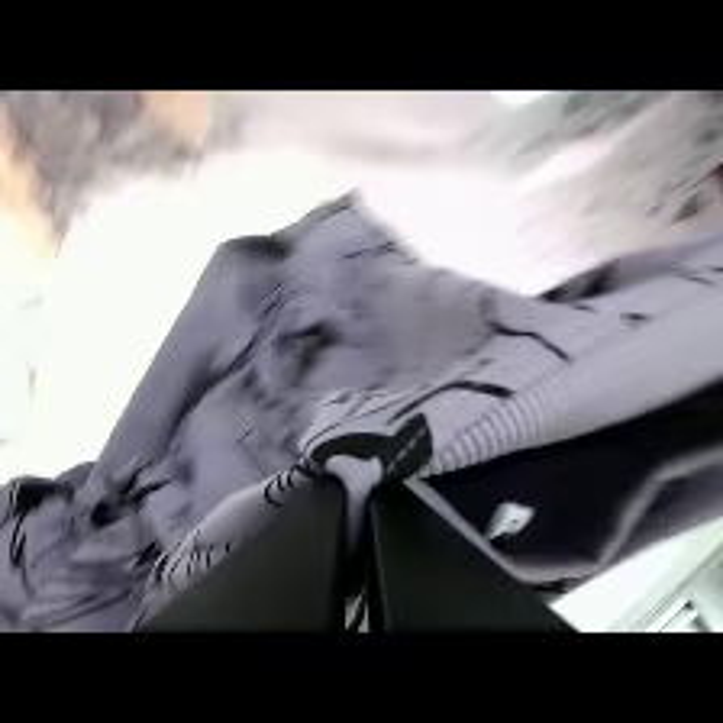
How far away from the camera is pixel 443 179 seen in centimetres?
65.3

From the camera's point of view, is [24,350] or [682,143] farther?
[682,143]

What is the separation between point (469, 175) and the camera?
65.8 cm

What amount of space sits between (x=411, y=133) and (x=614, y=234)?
0.195 meters

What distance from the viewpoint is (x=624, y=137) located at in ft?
2.288

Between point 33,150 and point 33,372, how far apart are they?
7.08 inches

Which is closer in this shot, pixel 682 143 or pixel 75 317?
pixel 75 317

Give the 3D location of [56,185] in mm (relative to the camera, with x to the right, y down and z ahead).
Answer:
(-213, -143, 589)

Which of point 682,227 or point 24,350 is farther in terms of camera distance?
point 682,227

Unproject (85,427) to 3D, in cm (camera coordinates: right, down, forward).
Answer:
(-17.6, 3.8, 54.3)

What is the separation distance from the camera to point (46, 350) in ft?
1.802

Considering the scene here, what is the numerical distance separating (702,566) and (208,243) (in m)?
0.464

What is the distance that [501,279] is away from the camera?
637 millimetres

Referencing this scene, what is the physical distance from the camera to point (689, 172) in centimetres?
70.0

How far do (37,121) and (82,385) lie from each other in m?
0.219

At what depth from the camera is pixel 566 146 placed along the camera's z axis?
0.683 meters

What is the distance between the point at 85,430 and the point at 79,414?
12mm

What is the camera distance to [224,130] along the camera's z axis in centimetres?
63.4

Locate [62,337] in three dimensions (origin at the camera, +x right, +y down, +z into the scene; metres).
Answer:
(-0.197, -0.026, 0.556)

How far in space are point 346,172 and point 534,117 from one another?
0.183m

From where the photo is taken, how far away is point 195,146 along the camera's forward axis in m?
0.625
